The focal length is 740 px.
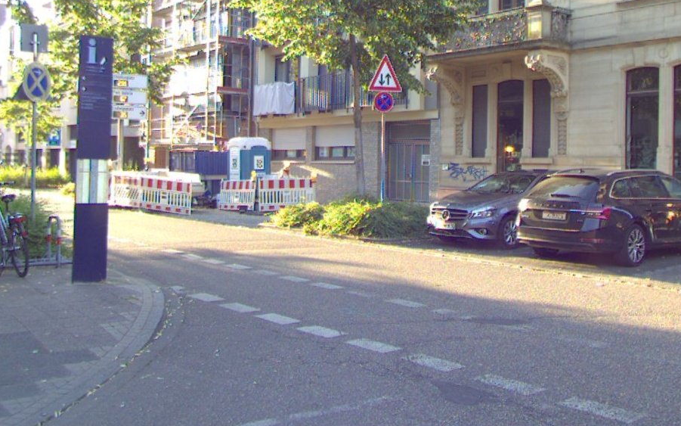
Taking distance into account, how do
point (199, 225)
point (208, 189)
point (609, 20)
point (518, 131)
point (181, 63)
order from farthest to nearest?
point (181, 63)
point (208, 189)
point (518, 131)
point (609, 20)
point (199, 225)

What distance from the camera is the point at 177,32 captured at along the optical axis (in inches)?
1344

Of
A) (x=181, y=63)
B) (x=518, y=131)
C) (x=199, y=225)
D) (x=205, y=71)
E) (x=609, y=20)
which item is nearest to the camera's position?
(x=199, y=225)

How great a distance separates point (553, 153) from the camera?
1991 centimetres

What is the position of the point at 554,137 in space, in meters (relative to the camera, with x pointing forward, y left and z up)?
(19.89, -5.68, 1.95)

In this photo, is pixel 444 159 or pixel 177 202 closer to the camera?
pixel 177 202

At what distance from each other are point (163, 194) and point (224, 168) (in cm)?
327

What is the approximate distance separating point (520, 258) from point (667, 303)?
384cm

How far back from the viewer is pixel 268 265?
34.4 feet

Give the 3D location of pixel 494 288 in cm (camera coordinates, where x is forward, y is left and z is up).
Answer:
(902, -183, -85)

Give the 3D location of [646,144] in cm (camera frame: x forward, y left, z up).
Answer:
(1941, -790, 171)

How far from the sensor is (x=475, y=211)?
45.4 ft

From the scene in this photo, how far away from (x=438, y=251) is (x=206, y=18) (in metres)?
20.7

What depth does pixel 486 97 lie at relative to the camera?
21.6 metres

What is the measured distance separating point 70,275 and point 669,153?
50.5 ft

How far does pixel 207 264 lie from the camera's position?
10518 millimetres

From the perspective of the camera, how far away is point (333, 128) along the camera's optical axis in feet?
89.4

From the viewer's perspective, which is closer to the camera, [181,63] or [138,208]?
[138,208]

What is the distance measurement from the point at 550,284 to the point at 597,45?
441 inches

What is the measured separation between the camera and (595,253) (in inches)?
483

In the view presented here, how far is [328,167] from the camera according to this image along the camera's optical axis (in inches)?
1078

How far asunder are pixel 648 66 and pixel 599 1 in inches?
147

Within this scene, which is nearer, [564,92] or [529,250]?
[529,250]
